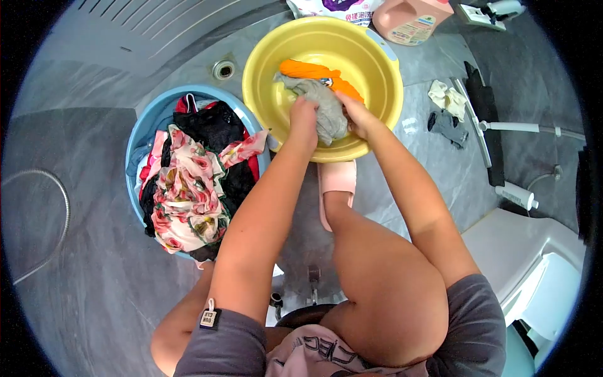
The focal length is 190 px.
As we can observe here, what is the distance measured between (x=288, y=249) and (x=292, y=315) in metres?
0.247

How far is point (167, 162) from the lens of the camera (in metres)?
0.393

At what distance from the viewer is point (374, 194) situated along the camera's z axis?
0.574 meters

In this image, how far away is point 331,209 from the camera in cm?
47.7

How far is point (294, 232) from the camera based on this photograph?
696mm

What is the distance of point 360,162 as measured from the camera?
55.2 cm

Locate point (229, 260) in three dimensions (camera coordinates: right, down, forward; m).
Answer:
(-0.086, 0.082, 0.228)

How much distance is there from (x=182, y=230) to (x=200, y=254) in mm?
100

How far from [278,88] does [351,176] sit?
324 millimetres

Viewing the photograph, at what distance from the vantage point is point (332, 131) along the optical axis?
0.399 metres

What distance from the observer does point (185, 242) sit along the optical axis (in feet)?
1.333

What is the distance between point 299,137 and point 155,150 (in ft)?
1.218

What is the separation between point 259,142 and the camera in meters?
0.375

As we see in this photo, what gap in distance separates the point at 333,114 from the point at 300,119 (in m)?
0.093

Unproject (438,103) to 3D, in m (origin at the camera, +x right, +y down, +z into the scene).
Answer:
(0.473, -0.310, 0.461)

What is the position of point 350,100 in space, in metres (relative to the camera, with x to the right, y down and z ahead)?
(0.115, -0.206, 0.367)

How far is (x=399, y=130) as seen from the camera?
50.6 cm

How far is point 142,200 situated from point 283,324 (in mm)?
554
